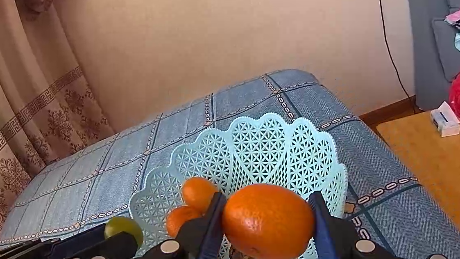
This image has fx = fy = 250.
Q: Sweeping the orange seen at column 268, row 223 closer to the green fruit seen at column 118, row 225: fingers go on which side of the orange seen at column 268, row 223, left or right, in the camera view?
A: Right
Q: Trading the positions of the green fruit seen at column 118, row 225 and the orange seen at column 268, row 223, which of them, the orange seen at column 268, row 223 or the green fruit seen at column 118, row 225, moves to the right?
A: The green fruit
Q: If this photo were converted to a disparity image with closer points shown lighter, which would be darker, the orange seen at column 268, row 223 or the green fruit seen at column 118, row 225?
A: The green fruit
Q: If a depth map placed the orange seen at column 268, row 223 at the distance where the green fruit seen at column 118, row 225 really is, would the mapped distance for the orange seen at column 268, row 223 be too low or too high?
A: Too high
